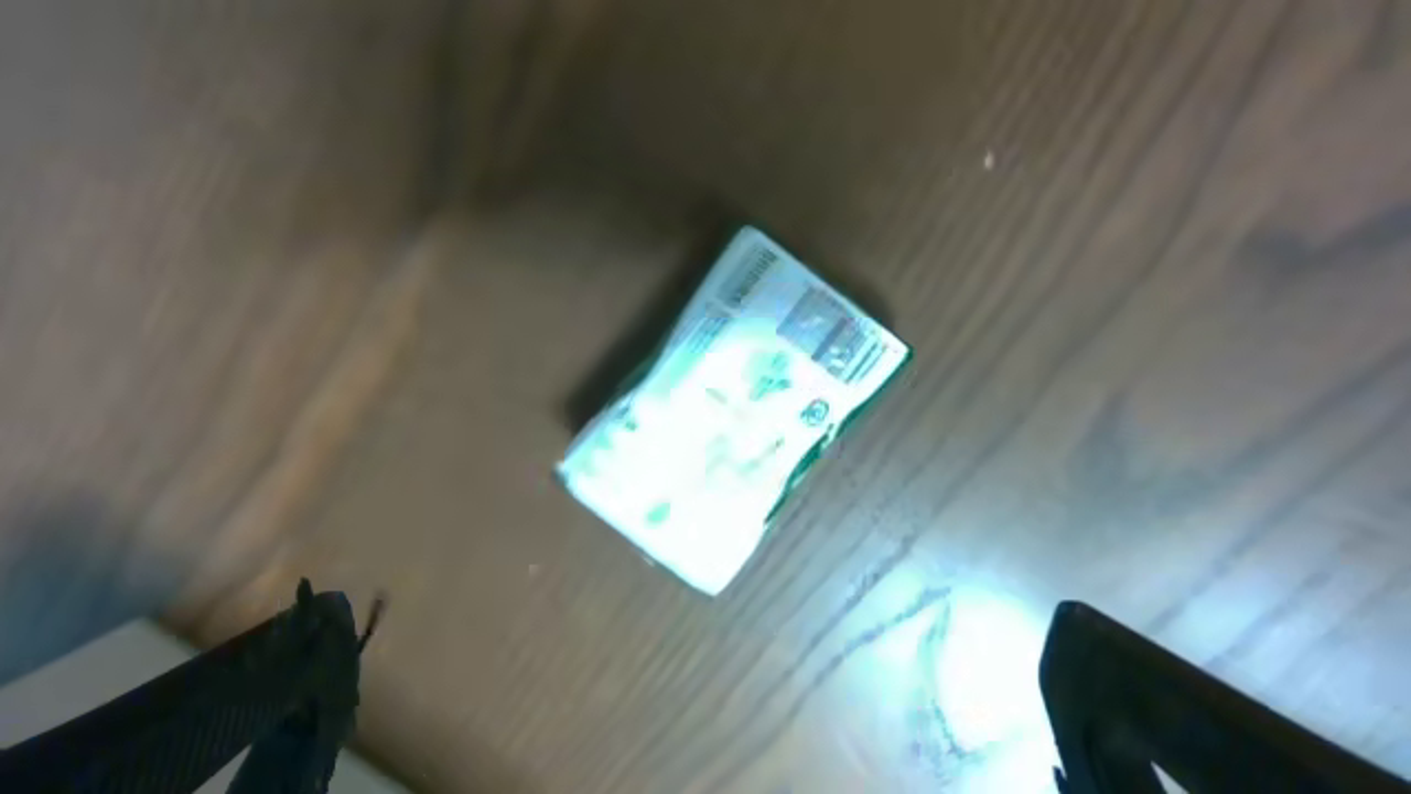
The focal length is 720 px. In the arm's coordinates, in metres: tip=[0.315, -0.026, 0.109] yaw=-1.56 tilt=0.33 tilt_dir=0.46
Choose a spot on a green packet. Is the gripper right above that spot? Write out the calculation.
Green packet: pixel (684, 464)
Going straight down, the gripper lands at: (752, 484)
Gap right in the image ≈ -0.017 m
Gap up in the image ≈ 0.005 m
Image right, in the arm's axes = (cos(yaw), sin(yaw)) = (cos(-1.56), sin(-1.56)) = (0.011, -1.000)
Image up, in the arm's axes = (-sin(yaw), cos(yaw)) = (1.000, 0.011)
Move = gap right × image right + gap up × image up = -0.017 × (0.011, -1.000) + 0.005 × (1.000, 0.011) = (0.005, 0.017) m
Target = tip + move = (0.315, -0.026) + (0.005, 0.017) = (0.320, -0.009) m
Distance to move = √(0.005² + 0.017²) = 0.018 m
Lined up (within 0.02 m)? 0.018 < 0.02, so yes
